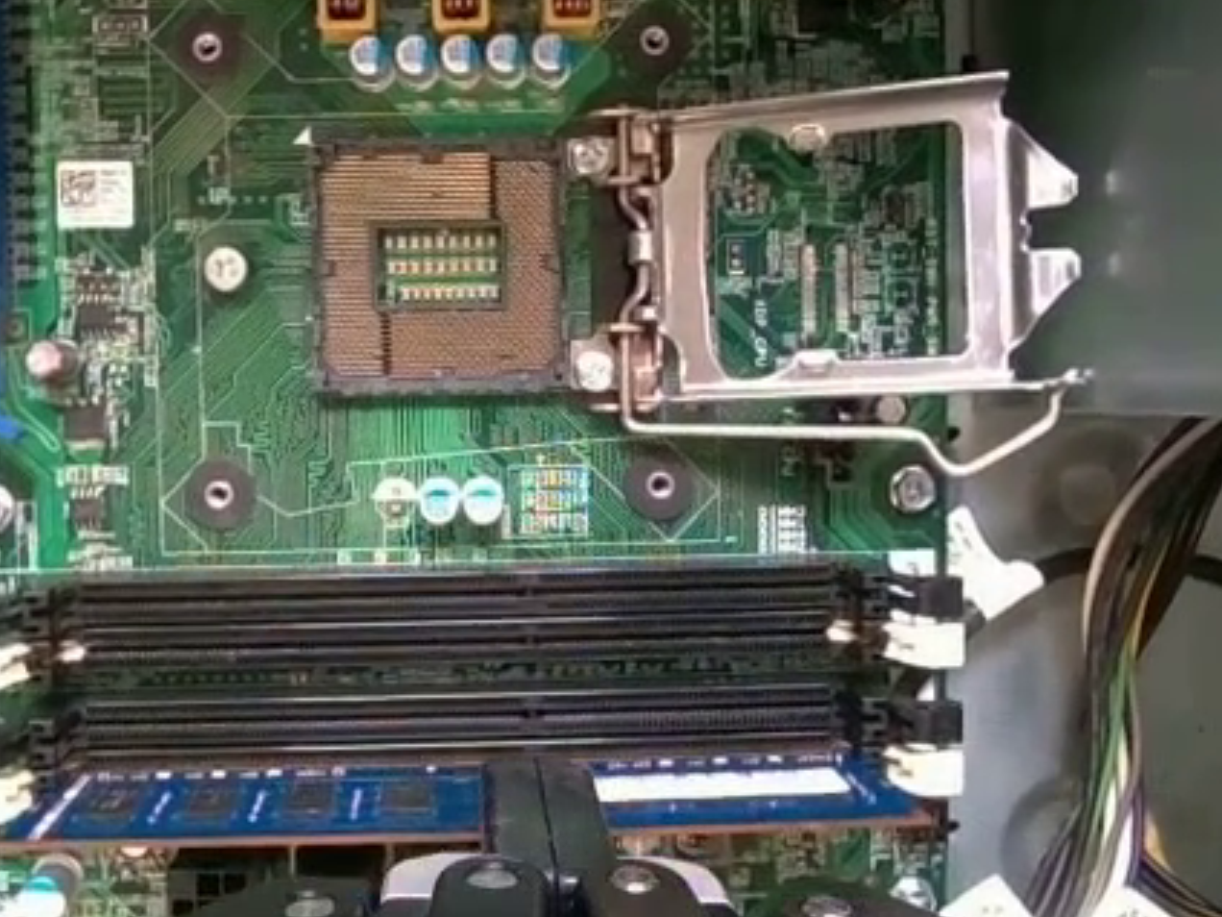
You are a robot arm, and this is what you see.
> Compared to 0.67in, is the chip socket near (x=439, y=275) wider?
yes
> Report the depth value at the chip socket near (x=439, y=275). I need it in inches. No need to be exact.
8in
